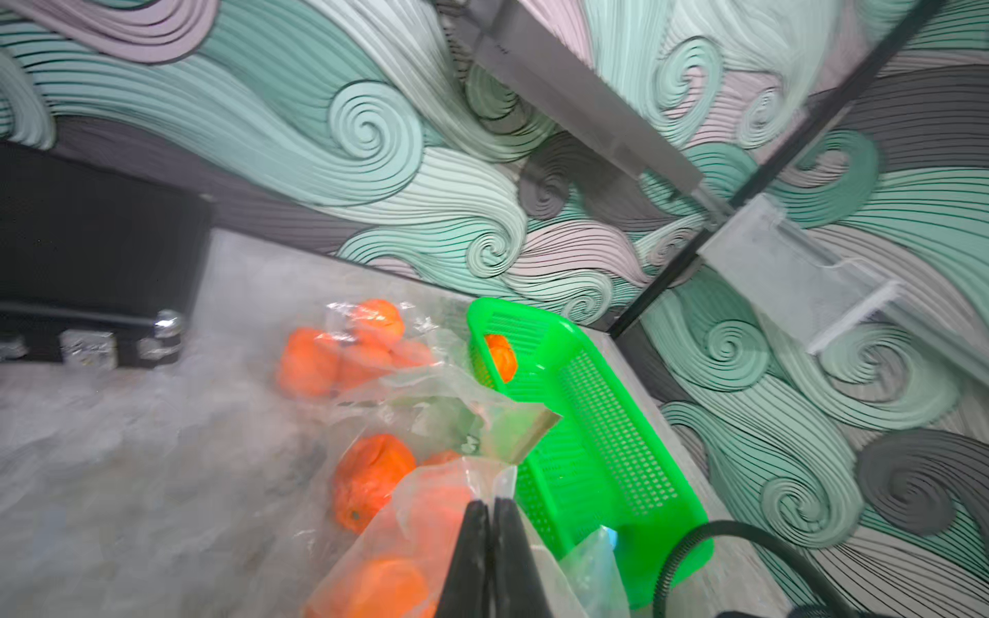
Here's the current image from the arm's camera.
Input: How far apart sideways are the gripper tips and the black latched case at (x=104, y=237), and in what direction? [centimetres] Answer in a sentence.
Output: The left/right displacement of the black latched case at (x=104, y=237) relative to the tool tip is 34.0 cm left.
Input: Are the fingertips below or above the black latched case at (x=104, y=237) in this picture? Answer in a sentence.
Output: The fingertips appear below the black latched case at (x=104, y=237) in the picture.
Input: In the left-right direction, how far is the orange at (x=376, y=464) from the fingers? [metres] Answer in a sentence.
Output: The sideways correction needed to align the end effector with the orange at (x=376, y=464) is 0.095 m left.
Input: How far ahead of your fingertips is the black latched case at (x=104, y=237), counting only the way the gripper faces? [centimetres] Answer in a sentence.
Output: The along-axis distance from the fingertips to the black latched case at (x=104, y=237) works out to 24.0 cm.
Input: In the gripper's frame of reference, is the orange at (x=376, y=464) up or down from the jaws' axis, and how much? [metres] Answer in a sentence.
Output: The up/down offset of the orange at (x=376, y=464) from the tool axis, in the end effector's frame, is 0.150 m down.
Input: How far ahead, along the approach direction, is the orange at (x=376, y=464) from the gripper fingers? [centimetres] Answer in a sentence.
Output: Along where the gripper points, the separation between its tips and the orange at (x=376, y=464) is 14.6 cm.
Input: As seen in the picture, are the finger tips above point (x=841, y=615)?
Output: Yes.
